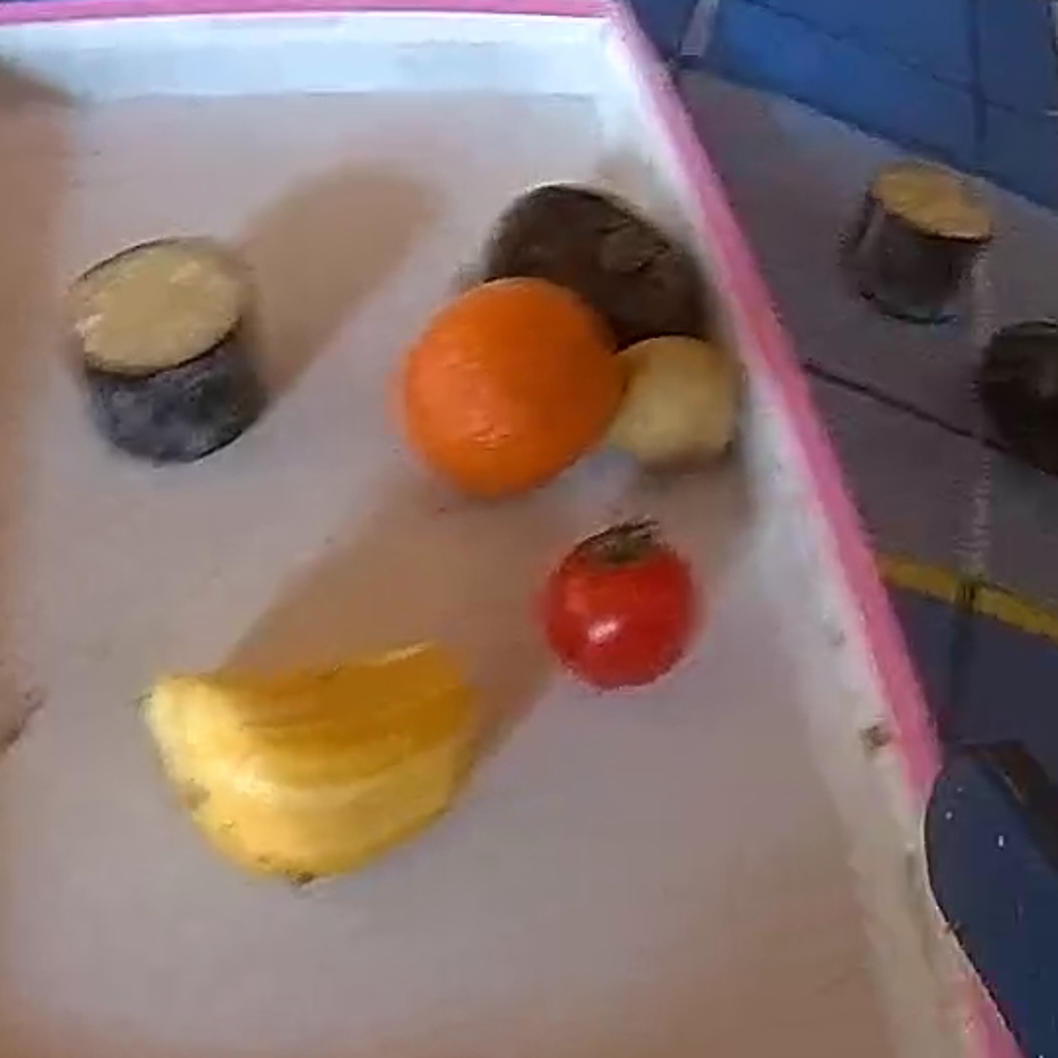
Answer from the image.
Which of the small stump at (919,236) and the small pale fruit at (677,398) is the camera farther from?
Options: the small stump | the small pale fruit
the small stump

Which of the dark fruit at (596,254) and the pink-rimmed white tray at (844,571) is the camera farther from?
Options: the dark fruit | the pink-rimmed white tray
the dark fruit

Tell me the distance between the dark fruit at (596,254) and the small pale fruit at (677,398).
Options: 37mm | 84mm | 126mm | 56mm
37mm

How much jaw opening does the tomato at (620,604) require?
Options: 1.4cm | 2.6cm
2.6cm

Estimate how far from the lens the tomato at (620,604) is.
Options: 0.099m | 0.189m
0.189m

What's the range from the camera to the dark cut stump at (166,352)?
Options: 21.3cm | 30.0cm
21.3cm

